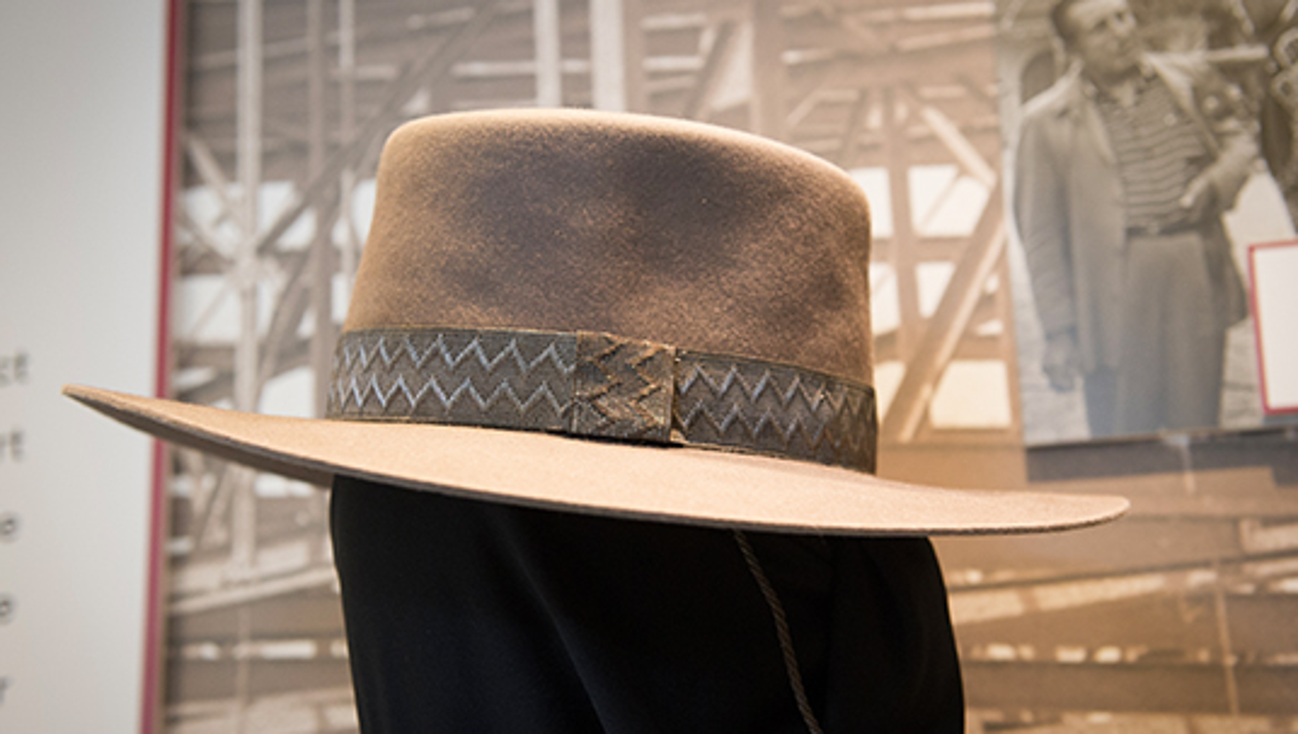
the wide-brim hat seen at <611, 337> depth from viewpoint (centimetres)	40.6
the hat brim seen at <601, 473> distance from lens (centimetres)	36.5
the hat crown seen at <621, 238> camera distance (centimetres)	41.8
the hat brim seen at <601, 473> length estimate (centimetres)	33.7
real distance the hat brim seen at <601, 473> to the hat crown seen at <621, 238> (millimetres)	96
